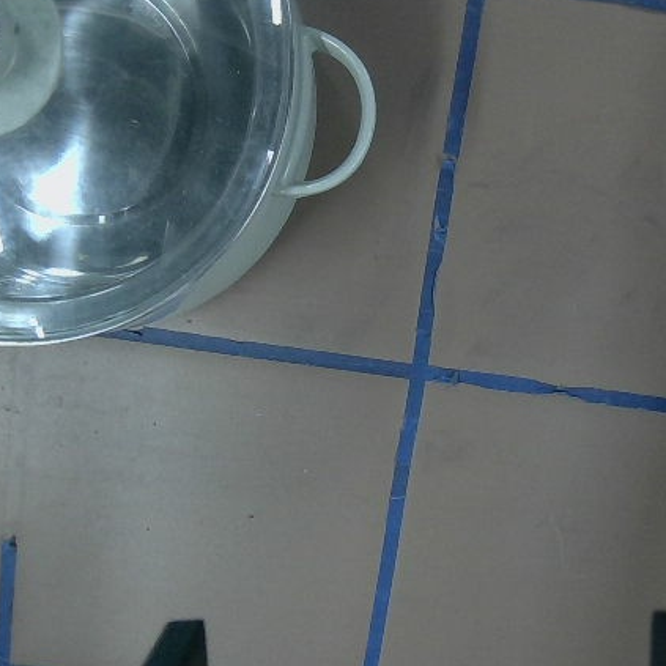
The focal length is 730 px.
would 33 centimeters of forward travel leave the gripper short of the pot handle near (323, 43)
no
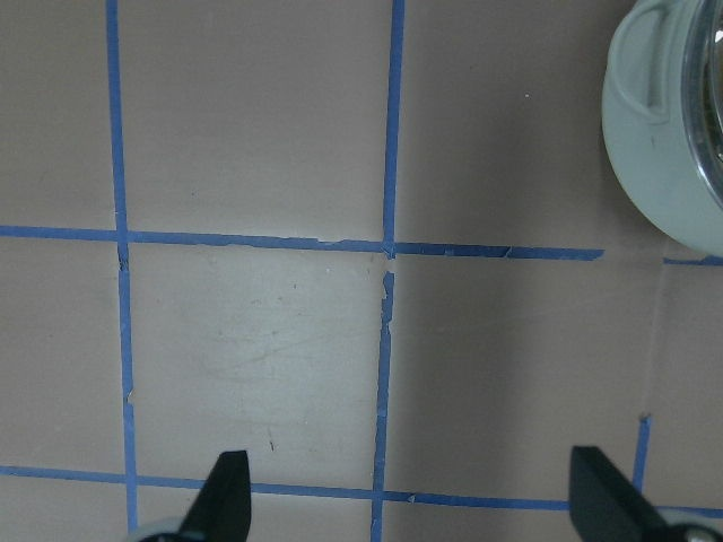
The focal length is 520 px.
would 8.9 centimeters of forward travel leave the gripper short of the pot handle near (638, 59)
yes
